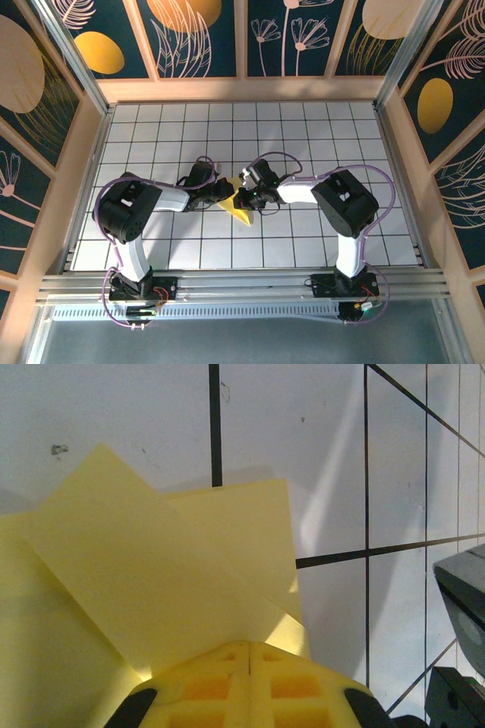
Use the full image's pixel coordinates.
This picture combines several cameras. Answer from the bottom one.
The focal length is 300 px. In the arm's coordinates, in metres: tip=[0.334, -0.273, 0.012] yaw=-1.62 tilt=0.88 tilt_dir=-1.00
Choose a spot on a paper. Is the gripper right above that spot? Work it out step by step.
Paper: pixel (151, 569)
Where the gripper would land: (236, 654)
Gap right in the picture ≈ -0.030 m
Gap up in the picture ≈ 0.030 m
Picture right, in the arm's axes = (cos(yaw), sin(yaw)) = (cos(-1.62), sin(-1.62)) = (-0.049, -0.999)
Picture up, in the arm's axes = (-sin(yaw), cos(yaw)) = (0.999, -0.049)
Move = gap right × picture right + gap up × picture up = -0.030 × (-0.049, -0.999) + 0.030 × (0.999, -0.049) = (0.031, 0.029) m
Goal = tip + move = (0.334, -0.273) + (0.031, 0.029) = (0.365, -0.244) m
Length of the move = √(0.031² + 0.029²) = 0.042 m
Lined up (within 0.02 m)? 0.042 ≥ 0.02, so no
